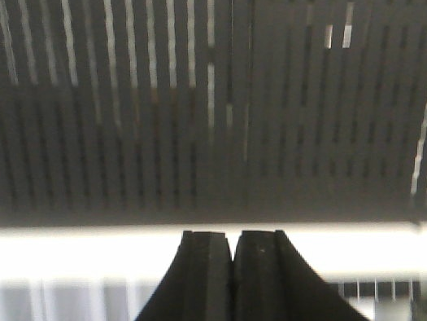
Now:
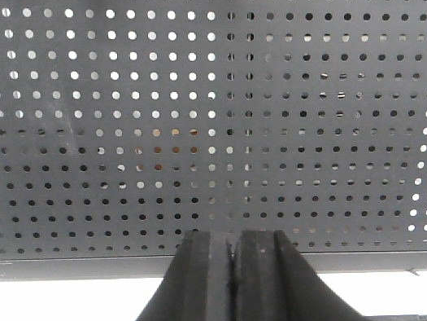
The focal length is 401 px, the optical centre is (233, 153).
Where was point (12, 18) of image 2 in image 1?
out of view
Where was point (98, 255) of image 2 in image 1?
[95, 214]
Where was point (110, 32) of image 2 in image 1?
out of view
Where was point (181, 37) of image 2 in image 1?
out of view
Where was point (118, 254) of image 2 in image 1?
[115, 214]
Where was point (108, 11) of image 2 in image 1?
out of view
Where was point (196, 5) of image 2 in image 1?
out of view
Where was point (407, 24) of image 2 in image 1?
out of view
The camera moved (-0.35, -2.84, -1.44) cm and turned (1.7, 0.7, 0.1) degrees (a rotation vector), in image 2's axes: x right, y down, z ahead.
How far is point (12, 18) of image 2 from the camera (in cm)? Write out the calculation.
Same point in image 1: out of view, so can't triangulate
Estimated depth ≈ 31.6 cm
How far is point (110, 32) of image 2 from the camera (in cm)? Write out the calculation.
Same point in image 1: out of view, so can't triangulate
Estimated depth ≈ 32.3 cm
